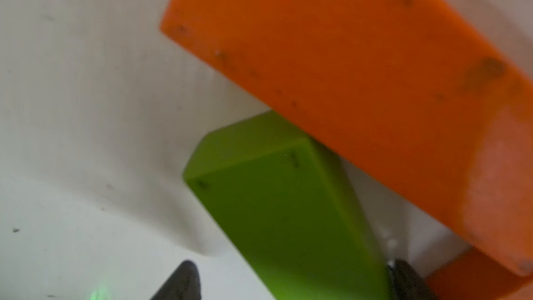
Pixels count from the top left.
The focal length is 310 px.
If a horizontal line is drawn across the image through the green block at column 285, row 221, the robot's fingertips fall below it.
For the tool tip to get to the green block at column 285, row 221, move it 0.2cm to the left, 3.6cm up and 1.3cm back.
